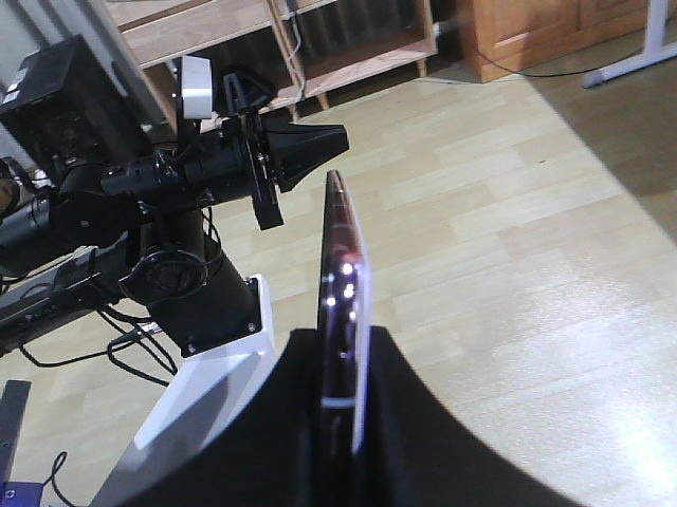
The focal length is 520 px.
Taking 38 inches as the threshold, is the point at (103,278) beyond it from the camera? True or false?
False.
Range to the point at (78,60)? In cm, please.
Approximately 206.3 centimeters.
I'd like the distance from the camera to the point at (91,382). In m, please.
Approximately 1.658 meters.
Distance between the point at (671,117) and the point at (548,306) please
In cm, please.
Approximately 85.6 centimeters.
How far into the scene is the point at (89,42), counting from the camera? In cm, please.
Approximately 238.8 centimeters.
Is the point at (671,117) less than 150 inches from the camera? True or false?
True.
